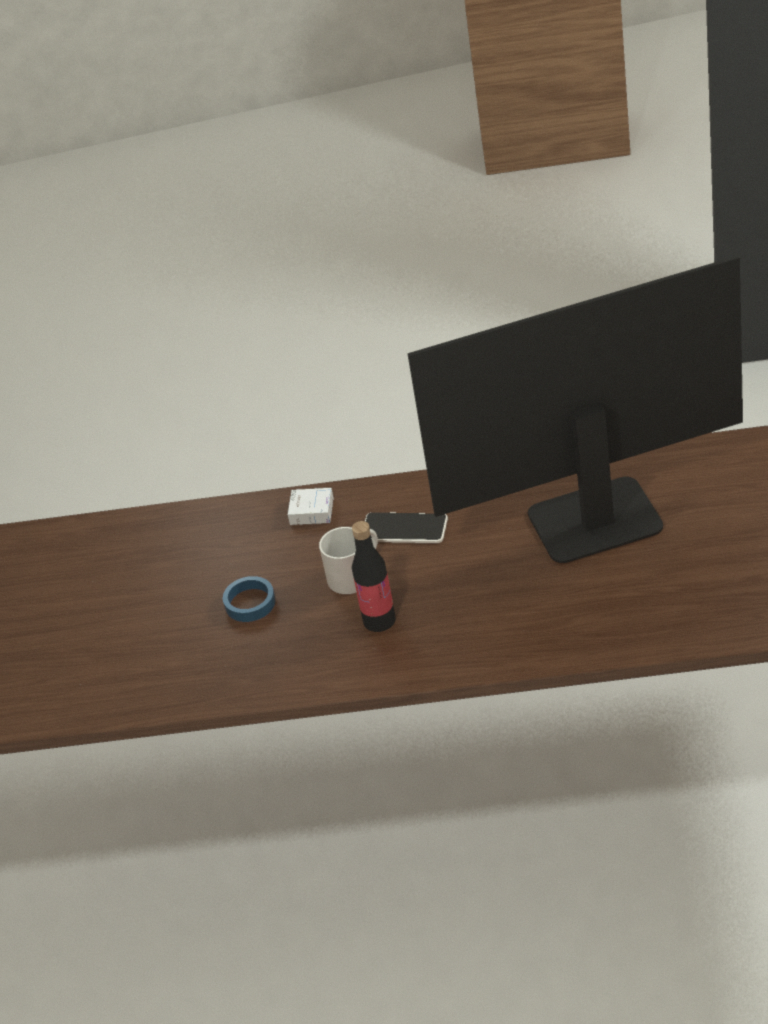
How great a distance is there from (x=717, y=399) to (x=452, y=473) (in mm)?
506

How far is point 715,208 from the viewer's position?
4536 mm

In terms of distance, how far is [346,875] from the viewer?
12.617 ft

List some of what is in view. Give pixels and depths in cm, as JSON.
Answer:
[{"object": "phone", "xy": [407, 527], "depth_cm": 365.0}]

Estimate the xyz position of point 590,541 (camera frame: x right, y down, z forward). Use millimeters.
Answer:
(380, 54, 3549)

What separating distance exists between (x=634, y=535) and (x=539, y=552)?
0.580ft

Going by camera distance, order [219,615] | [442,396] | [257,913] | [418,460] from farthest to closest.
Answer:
1. [418,460]
2. [257,913]
3. [219,615]
4. [442,396]

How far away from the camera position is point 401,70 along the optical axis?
6.124 metres

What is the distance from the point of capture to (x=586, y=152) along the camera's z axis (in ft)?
18.390

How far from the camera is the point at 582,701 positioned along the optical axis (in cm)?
409.6

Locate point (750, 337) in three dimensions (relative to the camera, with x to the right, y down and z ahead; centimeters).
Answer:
(91.0, -43.3, 479.4)

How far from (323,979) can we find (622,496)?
107.8 cm

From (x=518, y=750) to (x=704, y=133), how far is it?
7.808 ft

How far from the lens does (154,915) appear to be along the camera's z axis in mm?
3839

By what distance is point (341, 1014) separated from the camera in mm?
3609

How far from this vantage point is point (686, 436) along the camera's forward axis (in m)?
3.529

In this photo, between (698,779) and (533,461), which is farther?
(698,779)

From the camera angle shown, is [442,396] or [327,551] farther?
[327,551]
